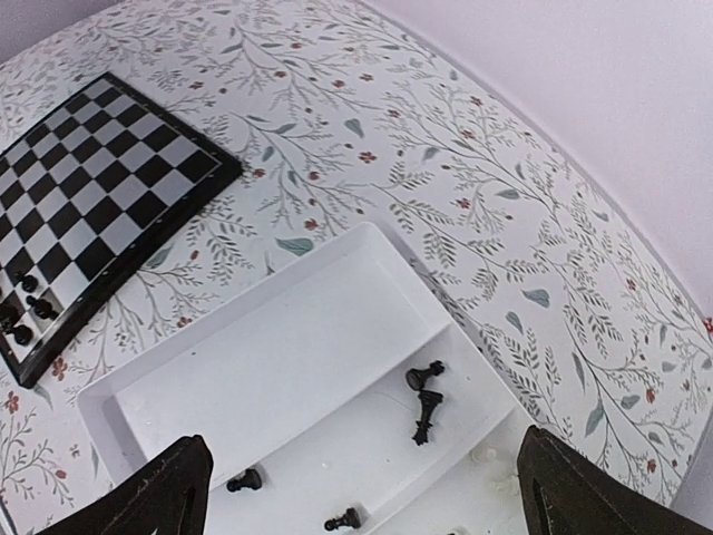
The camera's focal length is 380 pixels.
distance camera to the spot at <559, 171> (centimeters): 41.4
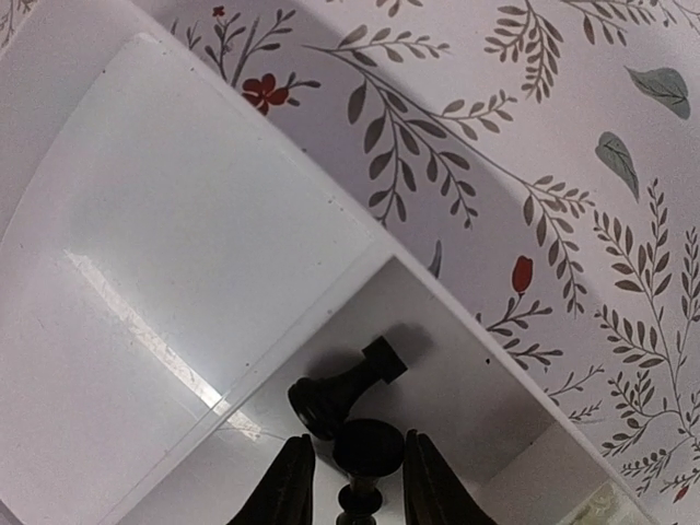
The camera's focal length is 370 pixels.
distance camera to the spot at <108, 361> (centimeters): 9.8
